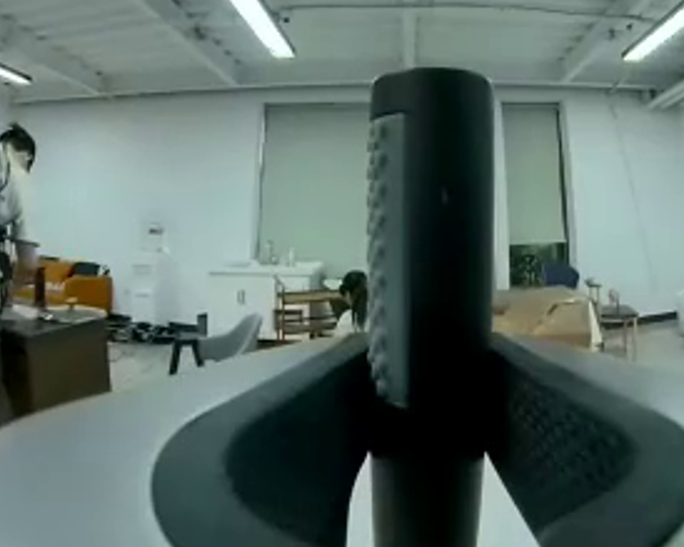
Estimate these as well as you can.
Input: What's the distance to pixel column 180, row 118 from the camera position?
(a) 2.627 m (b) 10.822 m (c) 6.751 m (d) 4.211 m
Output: (d)
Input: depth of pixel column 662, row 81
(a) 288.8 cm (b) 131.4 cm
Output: (a)
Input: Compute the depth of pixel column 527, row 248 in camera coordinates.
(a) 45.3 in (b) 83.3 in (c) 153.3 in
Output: (c)
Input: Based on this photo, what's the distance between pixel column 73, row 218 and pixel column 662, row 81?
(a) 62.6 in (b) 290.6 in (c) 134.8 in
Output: (b)
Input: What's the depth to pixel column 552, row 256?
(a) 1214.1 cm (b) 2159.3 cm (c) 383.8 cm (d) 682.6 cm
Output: (c)
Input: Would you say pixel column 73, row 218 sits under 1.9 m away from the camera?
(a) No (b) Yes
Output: (a)
